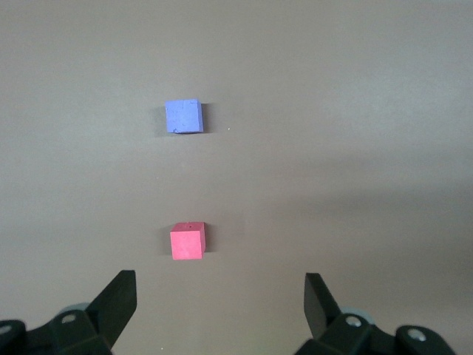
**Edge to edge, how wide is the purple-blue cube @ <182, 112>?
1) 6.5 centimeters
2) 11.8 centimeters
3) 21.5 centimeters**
1

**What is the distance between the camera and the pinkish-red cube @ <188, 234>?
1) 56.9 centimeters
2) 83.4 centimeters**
1

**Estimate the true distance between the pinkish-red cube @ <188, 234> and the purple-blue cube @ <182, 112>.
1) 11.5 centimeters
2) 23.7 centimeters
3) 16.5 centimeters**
2

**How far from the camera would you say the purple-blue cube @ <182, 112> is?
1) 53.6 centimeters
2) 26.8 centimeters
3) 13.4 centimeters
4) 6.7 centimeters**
1

